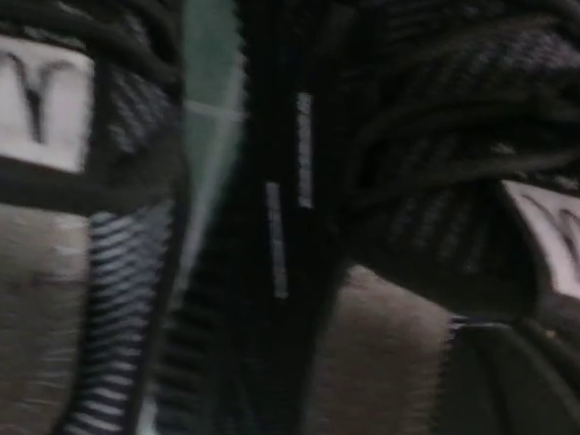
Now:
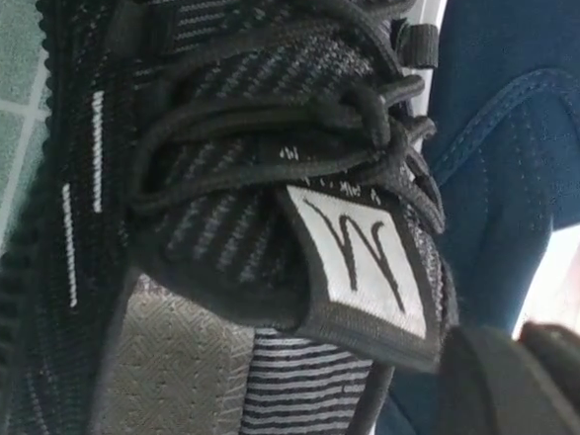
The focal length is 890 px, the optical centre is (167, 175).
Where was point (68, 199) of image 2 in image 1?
[273, 196]
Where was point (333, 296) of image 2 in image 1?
[559, 288]
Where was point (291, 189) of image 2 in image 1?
[508, 183]
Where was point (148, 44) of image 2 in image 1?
[354, 45]
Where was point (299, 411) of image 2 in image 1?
hidden
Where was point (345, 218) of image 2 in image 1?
[565, 212]
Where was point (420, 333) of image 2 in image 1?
out of view
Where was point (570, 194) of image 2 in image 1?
out of view
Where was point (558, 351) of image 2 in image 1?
on the gripper
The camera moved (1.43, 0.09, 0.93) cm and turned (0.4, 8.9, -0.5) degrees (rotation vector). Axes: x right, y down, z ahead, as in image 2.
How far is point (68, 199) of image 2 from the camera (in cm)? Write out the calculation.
In image 1: (273, 196)
Lens distortion: small
Without the rotation = (273, 196) rotated by (-0.4, -8.9, 0.5) degrees = (134, 202)
Parallax in x = 134 − 68 = 66 px
Pixels from centre = 134 − 167 = -33 px
Depth = (focal length × move right − pixels from centre × move ahead) ÷ parallax = (890 × 1.43 − (-33) × 0.93) ÷ 66 = (1272.7 − (-30.69)) ÷ 66 = 1303.39 ÷ 66 = 19.7 cm
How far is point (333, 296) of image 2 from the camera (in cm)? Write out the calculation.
In image 1: (559, 288)
Lens distortion: small
Without the rotation = (559, 288) rotated by (-0.4, -8.9, 0.5) degrees = (403, 291)
Parallax in x = 403 − 333 = 70 px
Pixels from centre = 403 − 167 = 236 px
Depth = (focal length × move right − pixels from centre × move ahead) ÷ parallax = (890 × 1.43 − 236 × 0.93) ÷ 70 = (1272.7 − 219.48) ÷ 70 = 1053.22 ÷ 70 = 15.0 cm
